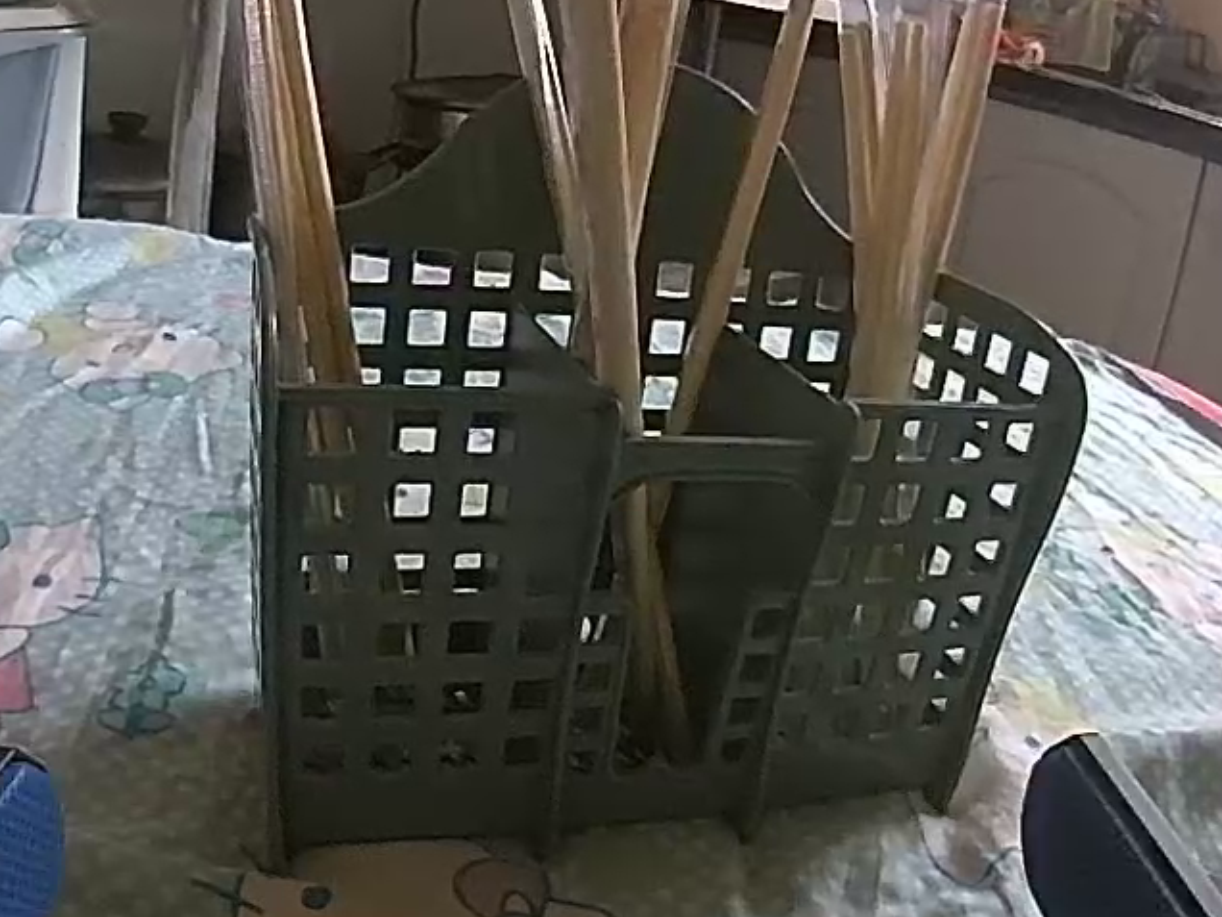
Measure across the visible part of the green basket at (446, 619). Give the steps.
True size ≈ 15.1 cm
Edges: (659, 163), (684, 816)
Size in pixels = √((684 - 659)² + (816 - 163)²) = 653 px
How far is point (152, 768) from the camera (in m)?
0.25
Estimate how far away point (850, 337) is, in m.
0.30
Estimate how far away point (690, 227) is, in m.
0.28
